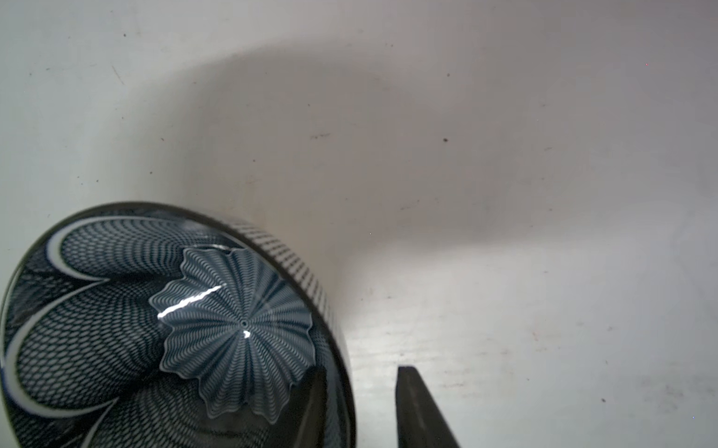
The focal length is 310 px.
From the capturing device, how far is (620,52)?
0.356ft

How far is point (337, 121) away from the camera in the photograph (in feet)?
0.409

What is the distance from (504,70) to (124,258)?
5.96 inches

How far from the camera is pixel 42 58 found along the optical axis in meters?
0.134

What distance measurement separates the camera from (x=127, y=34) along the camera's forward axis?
0.418 feet

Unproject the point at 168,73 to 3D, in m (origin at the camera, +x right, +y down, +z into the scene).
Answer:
(-0.081, -0.060, 0.129)

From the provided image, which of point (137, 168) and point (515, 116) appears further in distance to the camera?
point (137, 168)

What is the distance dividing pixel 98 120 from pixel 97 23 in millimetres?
38

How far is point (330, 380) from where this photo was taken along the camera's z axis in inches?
3.85

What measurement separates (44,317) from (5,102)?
11.1 cm

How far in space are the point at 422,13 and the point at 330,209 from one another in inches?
3.09

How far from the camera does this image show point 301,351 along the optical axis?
134mm

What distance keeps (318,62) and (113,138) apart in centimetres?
10.0

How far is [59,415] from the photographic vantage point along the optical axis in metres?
0.106

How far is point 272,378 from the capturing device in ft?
0.451

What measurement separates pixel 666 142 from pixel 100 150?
0.757 feet

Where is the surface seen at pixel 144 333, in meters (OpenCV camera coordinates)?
(-0.086, 0.041, 0.126)

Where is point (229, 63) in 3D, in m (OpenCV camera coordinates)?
(-0.053, -0.062, 0.125)

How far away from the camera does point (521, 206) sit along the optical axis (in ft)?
0.405

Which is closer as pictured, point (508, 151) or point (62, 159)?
point (508, 151)
